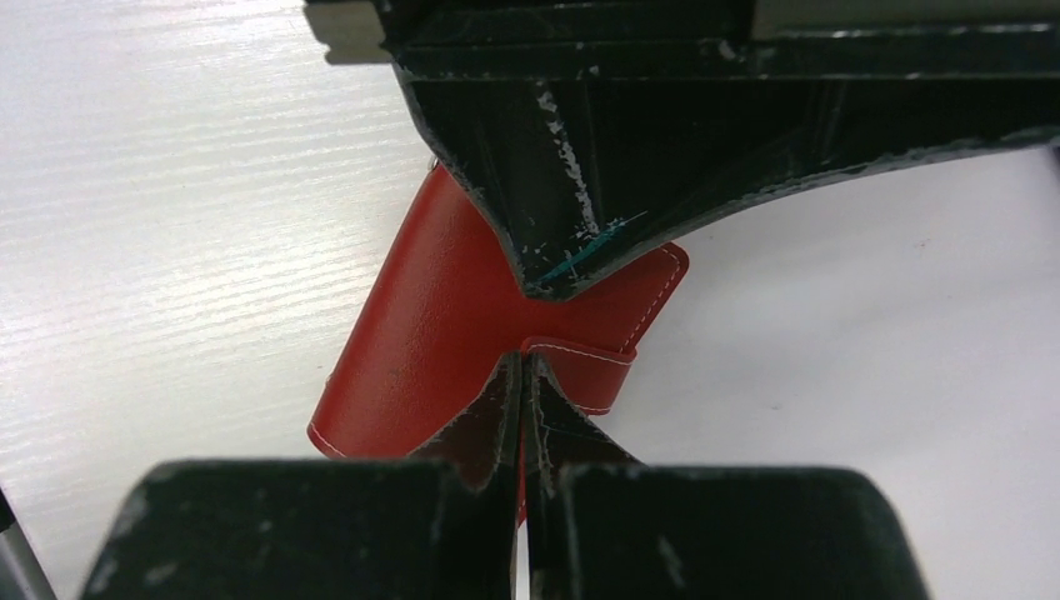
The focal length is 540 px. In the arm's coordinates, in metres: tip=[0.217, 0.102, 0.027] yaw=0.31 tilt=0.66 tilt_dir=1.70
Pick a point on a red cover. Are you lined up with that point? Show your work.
Red cover: at (450, 315)
Where the gripper would land, going straight down: (512, 336)
Gap right in the picture ≈ -0.019 m
Gap up in the picture ≈ 0.012 m
Picture right, in the arm's axes = (cos(yaw), sin(yaw)) = (cos(0.31), sin(0.31)) = (0.952, 0.305)
Picture up, in the arm's axes = (-sin(yaw), cos(yaw)) = (-0.305, 0.952)
Move = gap right × picture right + gap up × picture up = -0.019 × (0.952, 0.305) + 0.012 × (-0.305, 0.952) = (-0.022, 0.006) m
Target = tip + move = (0.217, 0.102) + (-0.022, 0.006) = (0.195, 0.108) m
Length of the move = √((-0.022)² + 0.006²) = 0.023 m
Lined up (within 0.02 m)? 0.023 ≥ 0.02, so no
